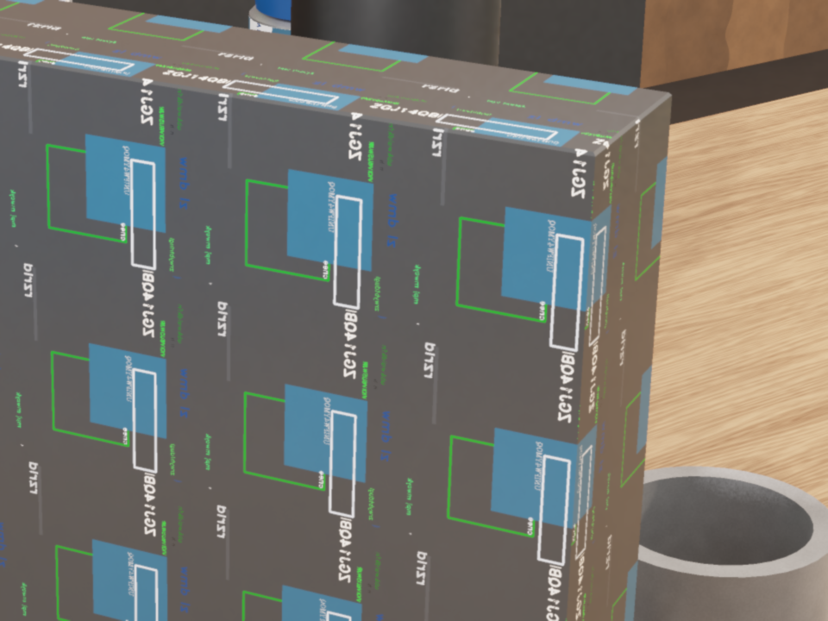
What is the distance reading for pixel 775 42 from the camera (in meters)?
4.92

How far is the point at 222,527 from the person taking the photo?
67.0 centimetres

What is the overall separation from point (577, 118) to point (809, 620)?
368 millimetres

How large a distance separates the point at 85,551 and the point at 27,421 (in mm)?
40

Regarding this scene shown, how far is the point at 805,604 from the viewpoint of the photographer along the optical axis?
92.1 centimetres

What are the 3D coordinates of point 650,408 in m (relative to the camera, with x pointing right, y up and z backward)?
(0.111, -0.046, -1.162)

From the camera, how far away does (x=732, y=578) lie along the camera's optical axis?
0.90 m

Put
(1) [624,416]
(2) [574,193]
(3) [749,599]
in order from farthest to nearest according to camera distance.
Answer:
(3) [749,599], (1) [624,416], (2) [574,193]

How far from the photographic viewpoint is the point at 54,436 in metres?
0.68

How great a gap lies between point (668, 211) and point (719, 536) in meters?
0.46

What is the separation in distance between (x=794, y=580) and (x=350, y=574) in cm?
30.0

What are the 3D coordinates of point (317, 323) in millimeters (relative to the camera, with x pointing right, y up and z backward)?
(-25, -3, -637)

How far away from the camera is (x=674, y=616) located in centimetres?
91.3

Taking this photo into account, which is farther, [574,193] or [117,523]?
[117,523]

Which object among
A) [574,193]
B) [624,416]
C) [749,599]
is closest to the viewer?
[574,193]

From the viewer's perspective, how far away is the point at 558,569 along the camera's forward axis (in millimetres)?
632

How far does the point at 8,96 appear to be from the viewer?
653mm

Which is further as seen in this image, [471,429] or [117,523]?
[117,523]

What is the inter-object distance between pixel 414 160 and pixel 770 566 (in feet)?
1.16

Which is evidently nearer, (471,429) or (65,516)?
(471,429)

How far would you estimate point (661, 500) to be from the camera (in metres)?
0.98

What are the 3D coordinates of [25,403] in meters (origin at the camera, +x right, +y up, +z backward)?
(-0.107, -0.025, -0.684)

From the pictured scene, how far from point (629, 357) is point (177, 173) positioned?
0.13 m
